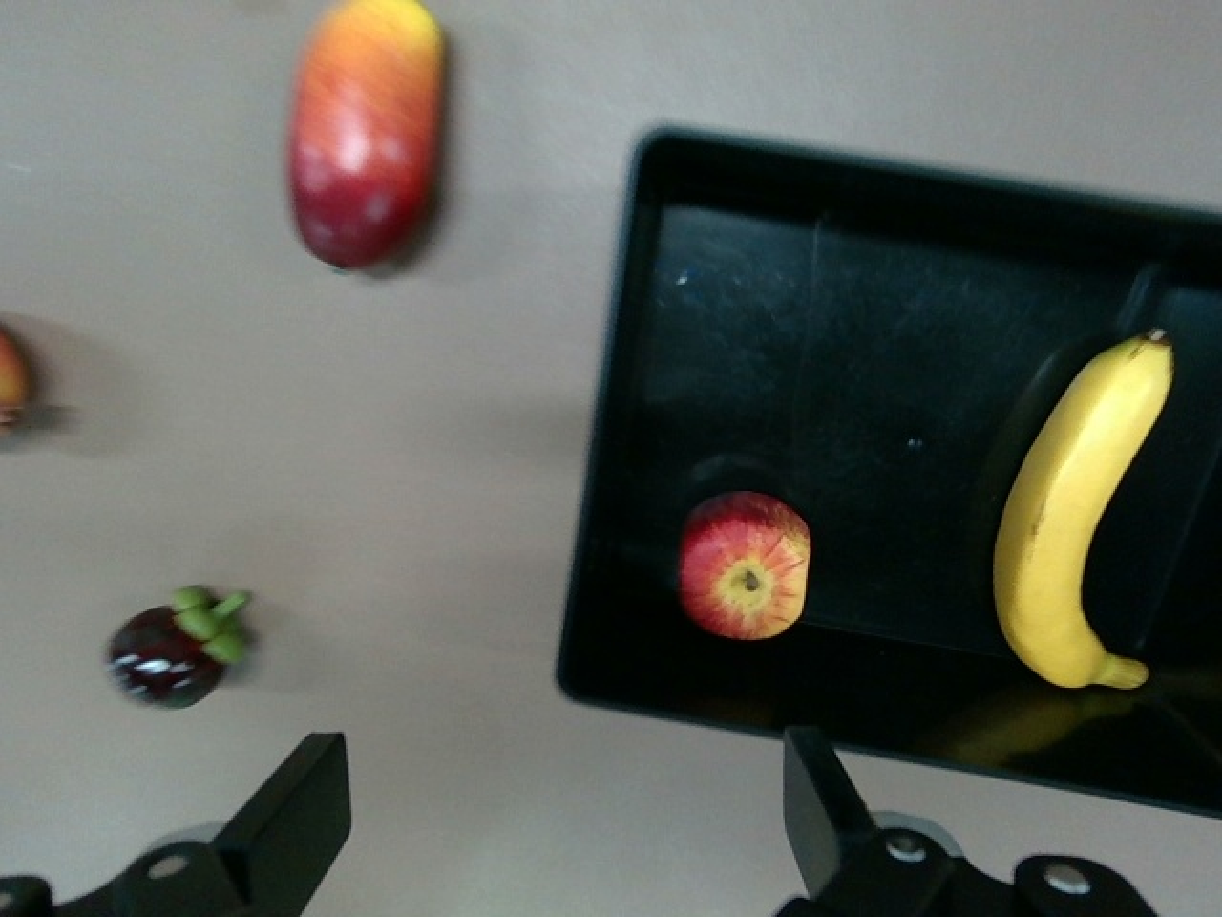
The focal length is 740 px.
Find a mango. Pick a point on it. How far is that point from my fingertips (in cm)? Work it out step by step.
Where the fingertips would meet: at (570, 746), depth ≈ 16.4 cm
Mango: at (363, 125), depth ≈ 31.6 cm
Ahead = object depth - fingertip depth = 31.6 - 16.4 = 15.2 cm
Right of the fingertips ≈ -9.9 cm
Down from the fingertips ≈ -20.9 cm
Total distance = √(ahead² + right² + down²) = √(15.2² + (-9.9)² + (-20.9)²) = 27.7 cm
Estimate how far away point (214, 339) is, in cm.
40.1
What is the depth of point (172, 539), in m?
0.44
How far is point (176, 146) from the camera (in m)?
0.37
